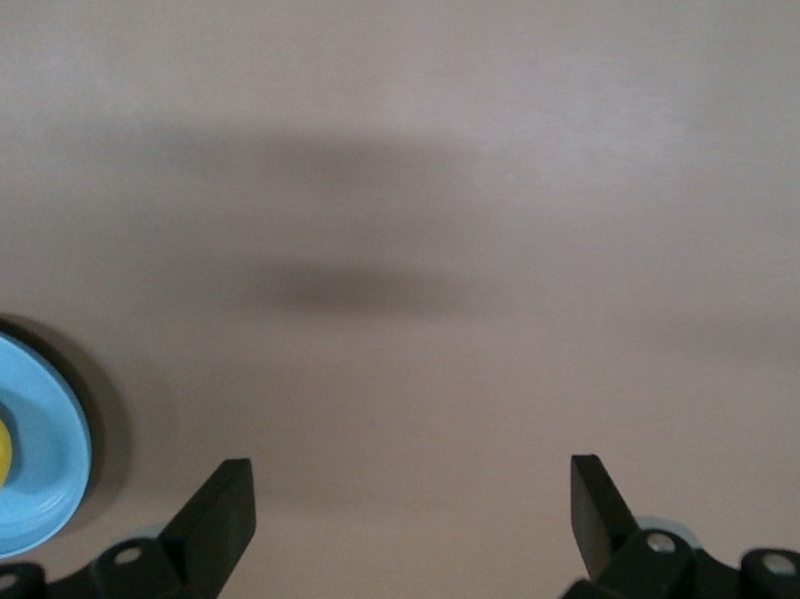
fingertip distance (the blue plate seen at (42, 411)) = 0.393 m
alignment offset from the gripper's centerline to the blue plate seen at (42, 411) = left 0.299 m, down 0.080 m
